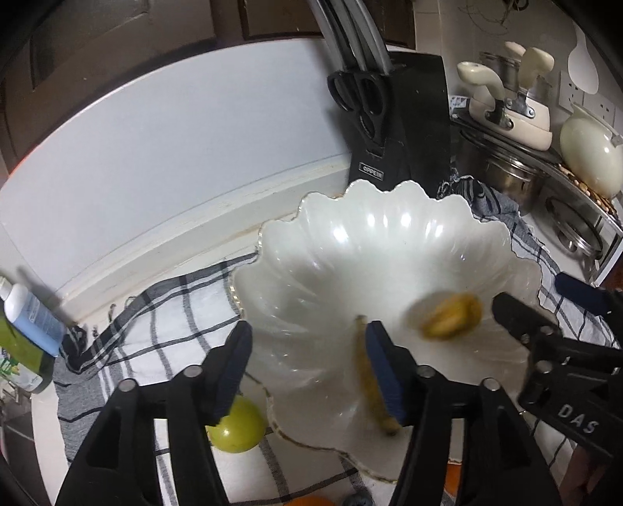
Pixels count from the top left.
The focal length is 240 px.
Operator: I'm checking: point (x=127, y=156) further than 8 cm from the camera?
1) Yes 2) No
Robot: 1) Yes
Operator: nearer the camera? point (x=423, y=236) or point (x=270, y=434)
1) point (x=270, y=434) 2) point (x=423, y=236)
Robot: 1) point (x=270, y=434)
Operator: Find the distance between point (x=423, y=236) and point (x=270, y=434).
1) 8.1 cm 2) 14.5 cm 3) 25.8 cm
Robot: 3) 25.8 cm
